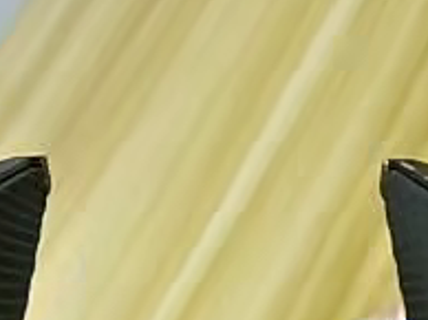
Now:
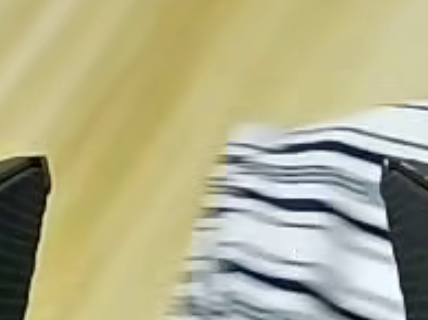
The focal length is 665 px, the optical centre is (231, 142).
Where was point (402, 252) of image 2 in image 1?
on the gripper
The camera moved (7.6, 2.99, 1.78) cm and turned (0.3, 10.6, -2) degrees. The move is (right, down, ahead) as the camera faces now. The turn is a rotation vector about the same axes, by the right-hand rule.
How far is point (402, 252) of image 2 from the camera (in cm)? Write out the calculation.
Match in image 1: it moves with the camera, so can't triangulate
Depth by eye ≈ 9.4 cm
